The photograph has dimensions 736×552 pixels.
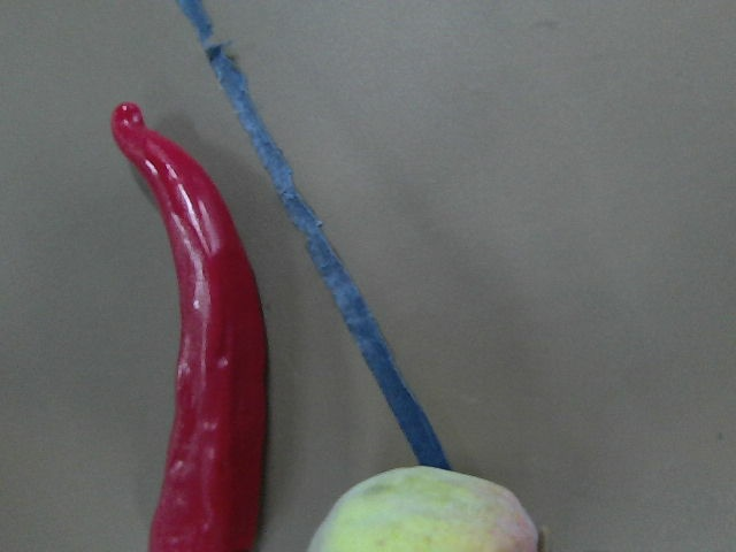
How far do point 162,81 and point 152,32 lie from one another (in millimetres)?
19

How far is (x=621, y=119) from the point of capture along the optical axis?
18.2cm

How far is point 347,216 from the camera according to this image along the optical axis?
19.1 centimetres

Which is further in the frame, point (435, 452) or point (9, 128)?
point (9, 128)

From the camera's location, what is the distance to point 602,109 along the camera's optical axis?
0.183 metres

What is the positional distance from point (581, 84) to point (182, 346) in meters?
0.162

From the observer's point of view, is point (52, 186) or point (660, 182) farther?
point (52, 186)

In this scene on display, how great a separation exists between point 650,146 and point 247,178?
0.463 ft

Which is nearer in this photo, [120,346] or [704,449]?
[704,449]

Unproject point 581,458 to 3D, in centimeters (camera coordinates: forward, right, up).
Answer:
(18.0, 7.2, -6.2)

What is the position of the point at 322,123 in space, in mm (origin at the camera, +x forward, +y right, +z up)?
(193, -17, 55)

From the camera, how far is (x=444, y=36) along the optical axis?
7.44 inches

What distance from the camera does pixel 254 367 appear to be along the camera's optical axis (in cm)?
18.0

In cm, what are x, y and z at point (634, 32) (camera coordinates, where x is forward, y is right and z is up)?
(18.2, 9.1, 8.3)

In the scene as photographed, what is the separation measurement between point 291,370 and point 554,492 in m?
0.100

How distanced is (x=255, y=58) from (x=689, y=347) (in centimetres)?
18.3

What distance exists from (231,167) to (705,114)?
0.544 feet

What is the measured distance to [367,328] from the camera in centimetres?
18.9

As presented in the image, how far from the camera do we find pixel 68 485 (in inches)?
7.85

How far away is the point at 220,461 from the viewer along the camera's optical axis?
0.553 feet

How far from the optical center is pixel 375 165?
0.190 meters
